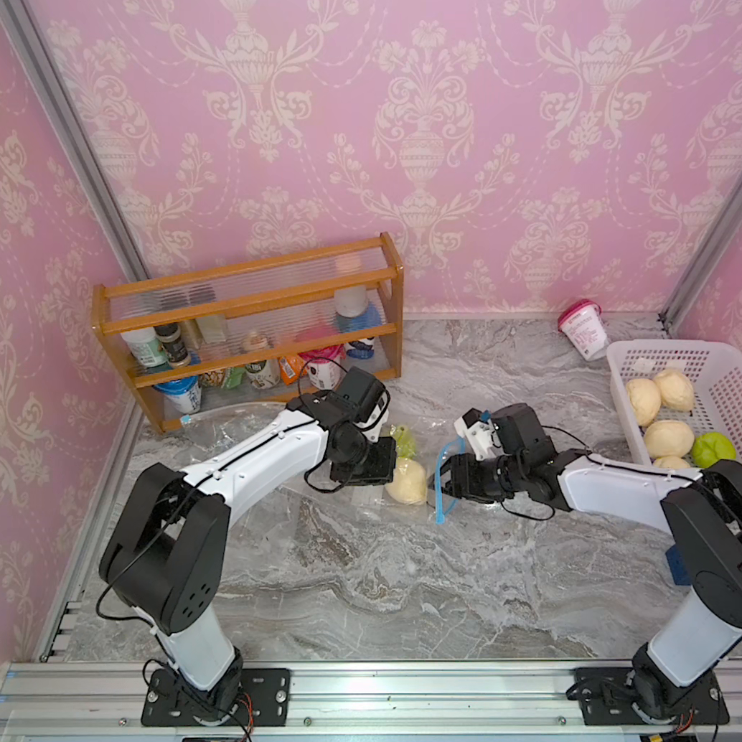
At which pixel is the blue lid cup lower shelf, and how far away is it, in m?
(184, 396), 0.988 m
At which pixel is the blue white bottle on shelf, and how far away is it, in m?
(355, 311), 1.017 m
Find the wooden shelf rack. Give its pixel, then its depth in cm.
(196, 341), 95.4 cm
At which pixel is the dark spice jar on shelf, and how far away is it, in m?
(171, 337), 0.891 m
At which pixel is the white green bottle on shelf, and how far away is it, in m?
(144, 344), 0.899 m
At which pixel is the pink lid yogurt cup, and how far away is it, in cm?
(583, 322), 112.6 cm
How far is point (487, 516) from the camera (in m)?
0.924
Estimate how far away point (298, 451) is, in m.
0.592
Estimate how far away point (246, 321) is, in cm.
101.7
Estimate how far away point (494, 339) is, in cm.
118.8
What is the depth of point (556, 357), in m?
1.161
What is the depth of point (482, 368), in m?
1.138
